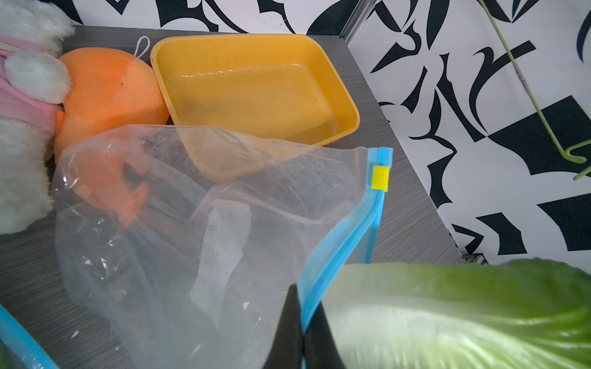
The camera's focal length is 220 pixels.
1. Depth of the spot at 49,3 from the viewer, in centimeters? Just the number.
27.7
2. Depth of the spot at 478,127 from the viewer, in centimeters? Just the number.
49.3
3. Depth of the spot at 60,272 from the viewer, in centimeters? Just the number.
26.5
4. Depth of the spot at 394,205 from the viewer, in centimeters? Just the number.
51.7
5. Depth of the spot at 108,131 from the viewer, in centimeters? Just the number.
26.9
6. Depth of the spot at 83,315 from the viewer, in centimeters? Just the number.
26.3
